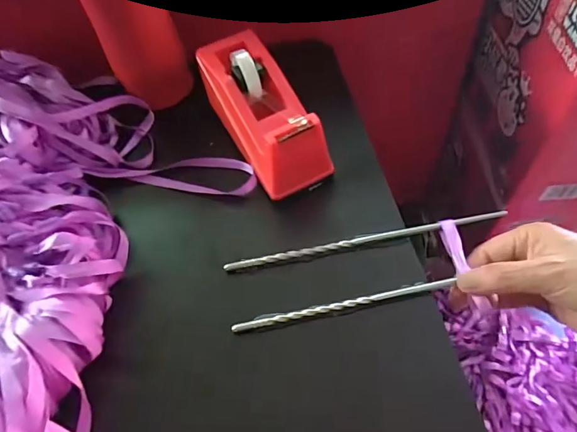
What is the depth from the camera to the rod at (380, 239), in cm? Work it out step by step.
Opposite edges: (224, 269), (508, 211)
True span across the view ≈ 22.7 cm
Span in the image = √((508 − 224)² + (269 − 211)²) = 290 px
Focal length ≈ 420 px
Depth = focal length × true span / span in the image = 420 × 22.7 / 290 = 32.9 cm
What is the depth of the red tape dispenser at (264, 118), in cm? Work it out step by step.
Opposite edges: (221, 39), (312, 185)
True span across the view ≈ 14.8 cm
Span in the image = √((312 − 221)² + (185 − 39)²) = 172 px
Depth = focal length × true span / span in the image = 420 × 14.8 / 172 = 36.1 cm
